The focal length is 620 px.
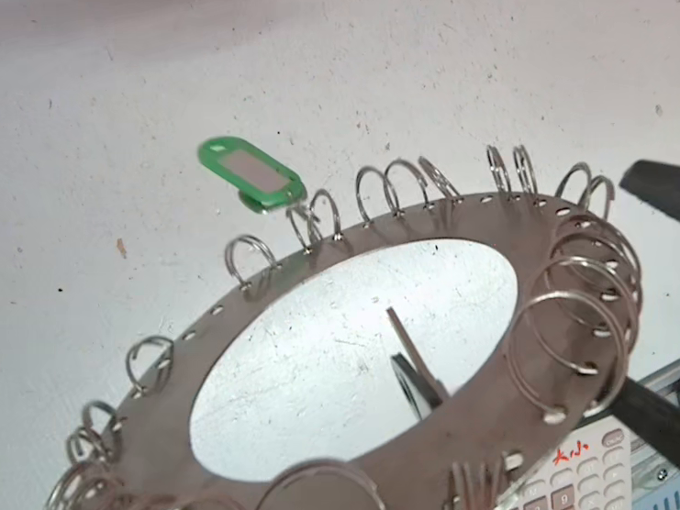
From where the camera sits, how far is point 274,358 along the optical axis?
0.378 metres

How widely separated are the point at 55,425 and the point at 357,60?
239mm

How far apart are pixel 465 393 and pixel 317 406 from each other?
28.2 centimetres

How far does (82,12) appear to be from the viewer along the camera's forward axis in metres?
0.319

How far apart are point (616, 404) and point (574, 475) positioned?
33.6 cm

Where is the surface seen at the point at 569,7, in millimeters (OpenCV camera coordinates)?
(145, -146, 359)

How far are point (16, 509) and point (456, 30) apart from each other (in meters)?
0.337

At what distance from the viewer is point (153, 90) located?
1.091 ft

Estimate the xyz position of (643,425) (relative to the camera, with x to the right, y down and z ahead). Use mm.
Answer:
(61, 32, 116)

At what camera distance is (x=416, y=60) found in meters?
0.351

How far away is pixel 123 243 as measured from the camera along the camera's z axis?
0.348 metres

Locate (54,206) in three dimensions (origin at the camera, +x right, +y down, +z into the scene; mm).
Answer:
(-133, -23, 338)

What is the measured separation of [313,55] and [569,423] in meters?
0.275

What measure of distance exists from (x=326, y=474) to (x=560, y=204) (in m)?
0.083

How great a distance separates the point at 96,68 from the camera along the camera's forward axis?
0.326 meters

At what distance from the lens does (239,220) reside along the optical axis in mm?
356

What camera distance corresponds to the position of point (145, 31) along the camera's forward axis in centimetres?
32.5

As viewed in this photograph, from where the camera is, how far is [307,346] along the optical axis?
1.249 ft
